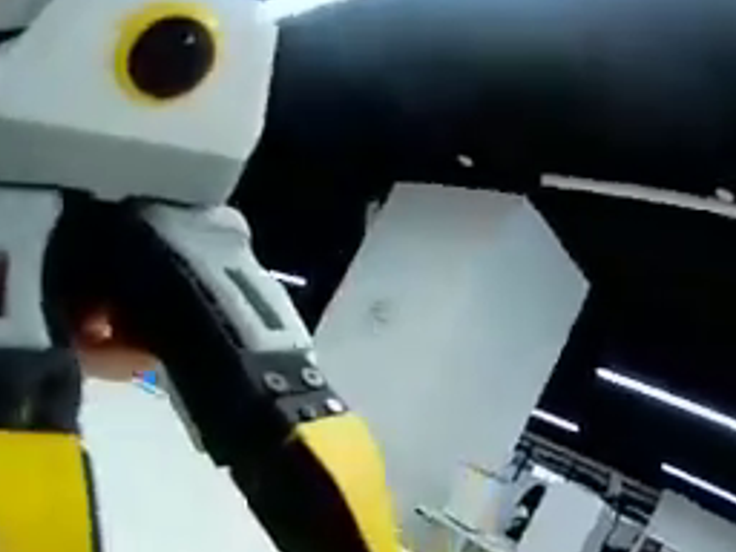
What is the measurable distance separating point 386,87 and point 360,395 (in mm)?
1787

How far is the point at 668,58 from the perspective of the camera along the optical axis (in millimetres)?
2157

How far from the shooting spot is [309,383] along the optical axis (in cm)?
14.5

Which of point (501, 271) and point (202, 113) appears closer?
point (202, 113)

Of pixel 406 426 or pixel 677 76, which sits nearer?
pixel 677 76

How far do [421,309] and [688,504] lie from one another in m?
3.43

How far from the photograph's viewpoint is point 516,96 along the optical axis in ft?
9.41

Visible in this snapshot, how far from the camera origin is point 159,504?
832 millimetres

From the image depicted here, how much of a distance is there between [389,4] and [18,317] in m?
2.87

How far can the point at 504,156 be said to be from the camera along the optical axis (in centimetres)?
338.1

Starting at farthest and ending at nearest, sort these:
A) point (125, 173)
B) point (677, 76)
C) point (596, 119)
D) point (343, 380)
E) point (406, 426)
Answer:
point (343, 380) > point (406, 426) > point (596, 119) > point (677, 76) > point (125, 173)

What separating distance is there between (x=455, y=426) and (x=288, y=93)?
2283 mm

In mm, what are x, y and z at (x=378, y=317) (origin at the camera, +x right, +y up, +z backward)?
(63, -259, -3776)

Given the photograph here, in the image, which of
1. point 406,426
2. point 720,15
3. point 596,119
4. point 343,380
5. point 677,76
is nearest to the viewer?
point 720,15

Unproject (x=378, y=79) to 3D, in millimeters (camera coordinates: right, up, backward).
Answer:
(67, 1100, -3225)

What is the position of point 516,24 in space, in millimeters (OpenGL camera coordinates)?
(637, 1134, -2444)

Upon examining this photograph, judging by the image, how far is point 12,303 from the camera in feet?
0.36

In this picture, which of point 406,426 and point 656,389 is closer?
point 406,426

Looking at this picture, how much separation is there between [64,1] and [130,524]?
67.7 cm

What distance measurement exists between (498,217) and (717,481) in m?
3.23

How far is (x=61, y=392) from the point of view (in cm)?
10.0

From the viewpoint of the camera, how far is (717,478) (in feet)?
14.99

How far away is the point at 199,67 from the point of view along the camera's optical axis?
0.479 feet
